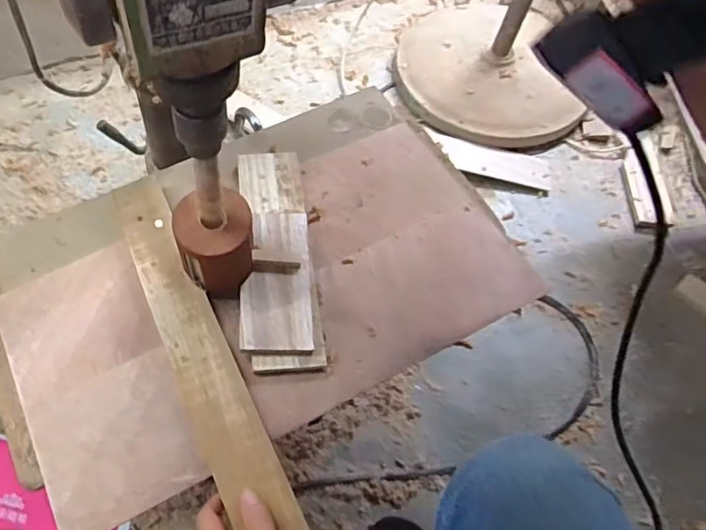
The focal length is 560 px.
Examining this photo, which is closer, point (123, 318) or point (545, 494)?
point (545, 494)

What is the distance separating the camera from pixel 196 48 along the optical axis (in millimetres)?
311

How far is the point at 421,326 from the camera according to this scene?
61.8 centimetres

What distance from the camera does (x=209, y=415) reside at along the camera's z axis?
530 millimetres

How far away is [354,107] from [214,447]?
1.533ft

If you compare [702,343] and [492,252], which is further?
[702,343]

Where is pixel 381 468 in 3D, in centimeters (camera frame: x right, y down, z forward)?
(3.1, 29.7, 86.5)

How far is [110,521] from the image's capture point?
48.7cm

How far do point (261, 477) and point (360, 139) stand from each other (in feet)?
1.401

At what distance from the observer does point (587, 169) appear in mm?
1196

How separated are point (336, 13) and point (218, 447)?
111.6 cm

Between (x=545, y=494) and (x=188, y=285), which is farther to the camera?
(x=188, y=285)

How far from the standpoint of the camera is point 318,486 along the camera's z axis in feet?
2.752

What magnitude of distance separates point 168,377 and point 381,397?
0.445 metres

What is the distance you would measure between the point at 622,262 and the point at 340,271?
695 millimetres

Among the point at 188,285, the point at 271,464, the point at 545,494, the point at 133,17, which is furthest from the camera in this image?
the point at 188,285

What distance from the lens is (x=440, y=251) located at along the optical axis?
66.8cm

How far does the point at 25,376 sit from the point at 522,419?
28.15 inches

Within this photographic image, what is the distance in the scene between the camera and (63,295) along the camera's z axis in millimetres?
568

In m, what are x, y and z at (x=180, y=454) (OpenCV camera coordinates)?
(-0.166, 0.179, 0.516)

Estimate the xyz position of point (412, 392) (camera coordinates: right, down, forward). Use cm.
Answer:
(8.3, 20.0, 93.3)

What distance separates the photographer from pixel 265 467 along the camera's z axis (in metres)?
0.517

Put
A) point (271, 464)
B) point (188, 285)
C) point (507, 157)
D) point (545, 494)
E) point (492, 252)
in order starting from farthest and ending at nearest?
point (507, 157) → point (492, 252) → point (188, 285) → point (271, 464) → point (545, 494)
